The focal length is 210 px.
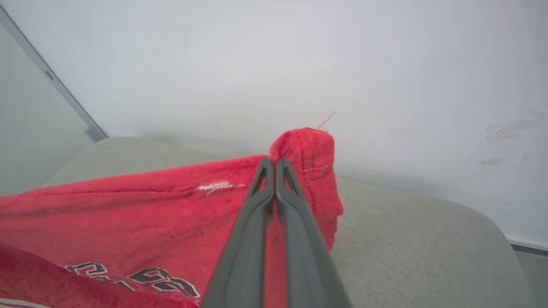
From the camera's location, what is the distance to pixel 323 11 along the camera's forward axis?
36.5cm

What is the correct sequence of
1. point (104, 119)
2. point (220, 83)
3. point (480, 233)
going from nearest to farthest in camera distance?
point (480, 233) < point (220, 83) < point (104, 119)

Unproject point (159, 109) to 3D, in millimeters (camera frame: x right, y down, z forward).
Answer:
(-395, -150, 725)

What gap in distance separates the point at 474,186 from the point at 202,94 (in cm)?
76.9

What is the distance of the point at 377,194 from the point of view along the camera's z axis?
43.9 centimetres

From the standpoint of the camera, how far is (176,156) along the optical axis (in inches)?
22.49

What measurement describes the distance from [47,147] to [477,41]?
1.367 meters

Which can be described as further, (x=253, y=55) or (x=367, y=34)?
(x=253, y=55)

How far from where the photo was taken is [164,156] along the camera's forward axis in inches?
22.47

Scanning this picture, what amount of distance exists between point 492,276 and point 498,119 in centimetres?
28.8

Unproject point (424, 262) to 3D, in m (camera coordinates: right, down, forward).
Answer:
(0.253, 0.183, 0.337)

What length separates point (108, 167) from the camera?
55.5 centimetres

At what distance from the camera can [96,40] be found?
590 millimetres

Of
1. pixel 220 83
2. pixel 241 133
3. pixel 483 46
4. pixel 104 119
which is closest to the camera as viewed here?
pixel 483 46

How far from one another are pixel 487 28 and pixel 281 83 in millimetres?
366

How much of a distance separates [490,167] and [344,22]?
47.2cm

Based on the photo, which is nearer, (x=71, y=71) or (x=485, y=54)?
(x=485, y=54)

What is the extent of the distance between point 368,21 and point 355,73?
96 mm

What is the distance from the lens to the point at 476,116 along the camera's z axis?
398 millimetres

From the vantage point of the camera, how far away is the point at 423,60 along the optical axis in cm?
36.4

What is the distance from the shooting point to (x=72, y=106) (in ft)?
2.884

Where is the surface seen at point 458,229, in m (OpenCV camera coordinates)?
(0.346, 0.143, 0.375)
